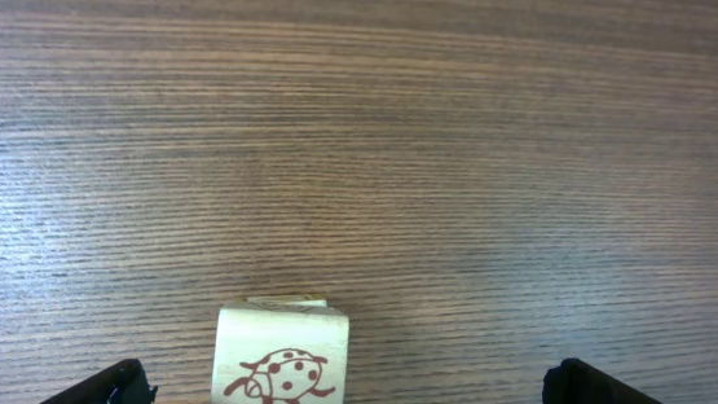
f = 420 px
Input: You're trying to reach the red-brown ladybird drawing at (282, 390). Move left or right?
Output: left
Input: the depth at the red-brown ladybird drawing at (282, 390)?
Output: ~10cm
